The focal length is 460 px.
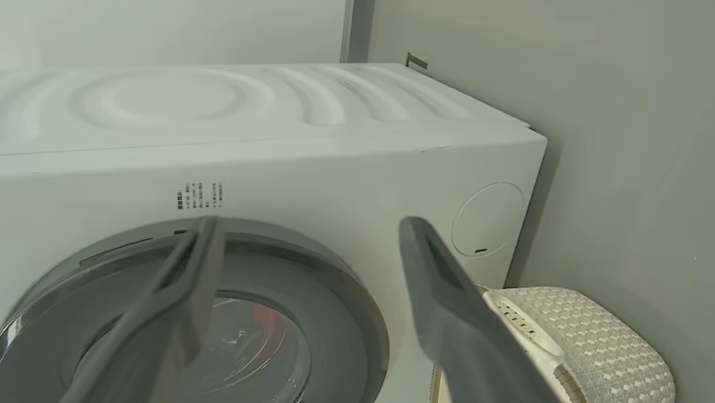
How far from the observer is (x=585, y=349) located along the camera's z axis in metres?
0.451

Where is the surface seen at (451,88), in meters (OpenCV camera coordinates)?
(0.143, -0.177, 0.745)

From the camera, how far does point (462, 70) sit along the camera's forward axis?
0.756m

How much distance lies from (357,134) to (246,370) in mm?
395

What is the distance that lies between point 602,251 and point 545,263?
0.306 ft

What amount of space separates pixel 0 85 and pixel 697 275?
0.854 meters

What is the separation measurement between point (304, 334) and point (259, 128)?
0.269m

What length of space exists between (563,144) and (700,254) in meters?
0.194

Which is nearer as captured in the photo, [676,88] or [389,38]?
[676,88]

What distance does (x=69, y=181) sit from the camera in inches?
15.19

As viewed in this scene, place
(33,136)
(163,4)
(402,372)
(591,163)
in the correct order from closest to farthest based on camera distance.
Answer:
(33,136), (591,163), (402,372), (163,4)

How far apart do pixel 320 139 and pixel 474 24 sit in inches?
14.37

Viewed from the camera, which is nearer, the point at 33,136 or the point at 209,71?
the point at 33,136

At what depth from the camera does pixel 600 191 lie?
1.740 ft

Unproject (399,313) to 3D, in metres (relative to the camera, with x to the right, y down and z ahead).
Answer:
(0.054, 0.147, 0.605)

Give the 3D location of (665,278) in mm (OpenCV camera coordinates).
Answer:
(292, 73, 463)

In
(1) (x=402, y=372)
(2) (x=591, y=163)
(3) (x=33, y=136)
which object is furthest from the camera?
(1) (x=402, y=372)

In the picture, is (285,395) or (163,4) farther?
(163,4)

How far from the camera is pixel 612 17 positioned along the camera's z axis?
50.1cm

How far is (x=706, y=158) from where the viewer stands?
1.388 ft

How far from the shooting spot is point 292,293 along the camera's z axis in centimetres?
50.7

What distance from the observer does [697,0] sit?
419 millimetres

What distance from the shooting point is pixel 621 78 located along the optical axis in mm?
497
